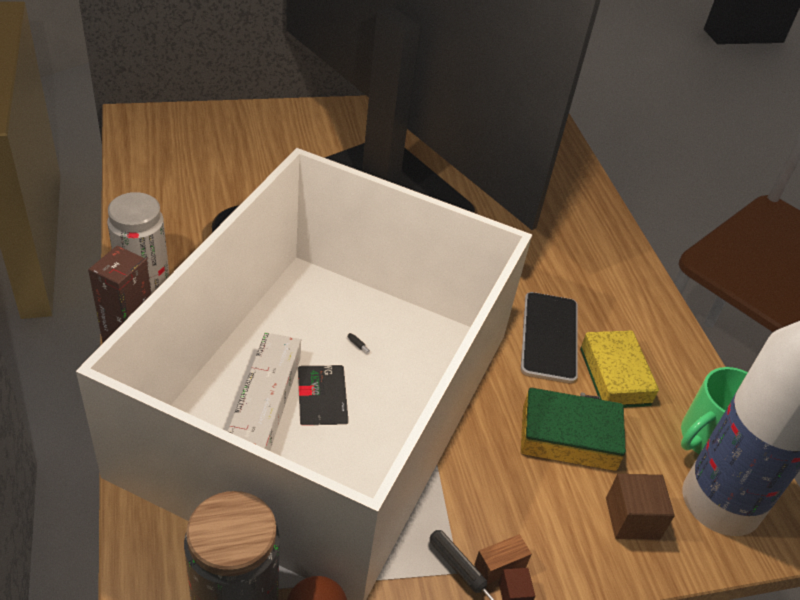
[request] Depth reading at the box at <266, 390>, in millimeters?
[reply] 966 mm
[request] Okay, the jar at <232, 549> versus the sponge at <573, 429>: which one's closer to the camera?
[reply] The jar
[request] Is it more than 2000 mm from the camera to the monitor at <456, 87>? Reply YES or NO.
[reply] NO
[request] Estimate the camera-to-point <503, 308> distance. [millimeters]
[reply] 1001 mm
